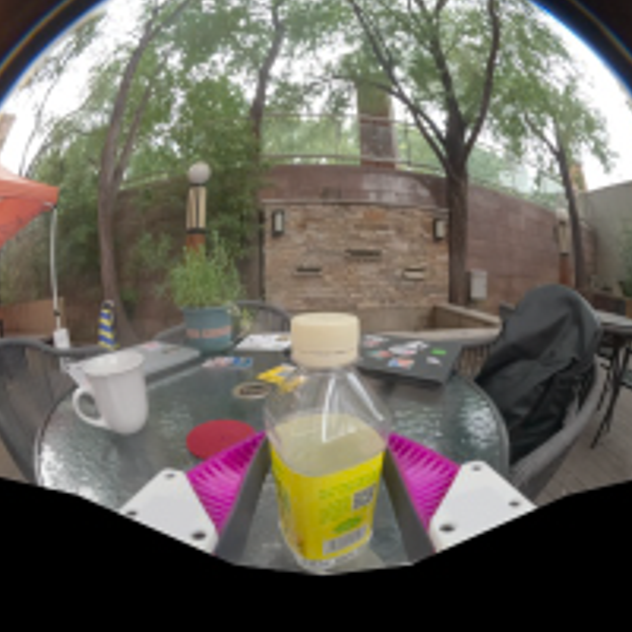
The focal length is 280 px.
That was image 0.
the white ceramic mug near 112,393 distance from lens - 24 centimetres
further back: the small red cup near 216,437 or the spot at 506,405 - the spot at 506,405
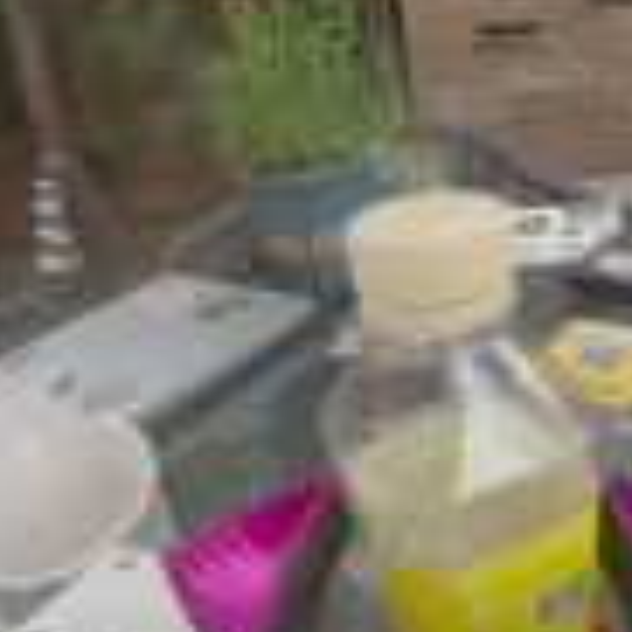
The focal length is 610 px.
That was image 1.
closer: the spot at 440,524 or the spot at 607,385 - the spot at 440,524
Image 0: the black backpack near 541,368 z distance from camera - 39 centimetres
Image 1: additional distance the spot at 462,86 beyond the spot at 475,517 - 282 centimetres
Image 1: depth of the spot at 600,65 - 271 centimetres
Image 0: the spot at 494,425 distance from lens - 29 centimetres
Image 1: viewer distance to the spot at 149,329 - 49 centimetres
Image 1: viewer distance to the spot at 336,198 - 50 centimetres
